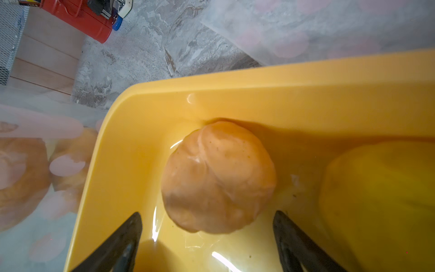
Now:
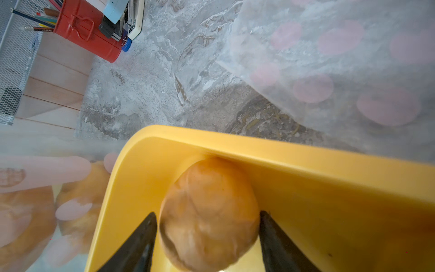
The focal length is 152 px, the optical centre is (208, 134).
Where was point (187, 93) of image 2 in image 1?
[177, 64]
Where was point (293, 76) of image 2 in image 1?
[274, 36]
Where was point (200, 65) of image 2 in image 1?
[189, 35]
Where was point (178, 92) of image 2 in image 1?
[168, 64]
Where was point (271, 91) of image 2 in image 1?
[255, 50]
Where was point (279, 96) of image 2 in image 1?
[261, 57]
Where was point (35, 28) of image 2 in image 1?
[20, 2]
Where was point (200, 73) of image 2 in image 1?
[189, 44]
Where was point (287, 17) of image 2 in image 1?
out of view
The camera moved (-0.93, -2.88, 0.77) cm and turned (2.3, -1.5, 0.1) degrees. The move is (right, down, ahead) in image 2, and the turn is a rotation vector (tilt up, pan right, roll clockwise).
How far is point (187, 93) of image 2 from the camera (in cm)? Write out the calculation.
Match in image 1: (177, 64)
Lens distortion: small, but non-square pixels can throw off triangulation
Depth by eye ≈ 20.0 cm
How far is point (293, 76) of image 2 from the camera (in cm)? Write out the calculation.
Match in image 1: (274, 36)
Lens distortion: small, but non-square pixels can throw off triangulation
Depth by eye ≈ 12.4 cm
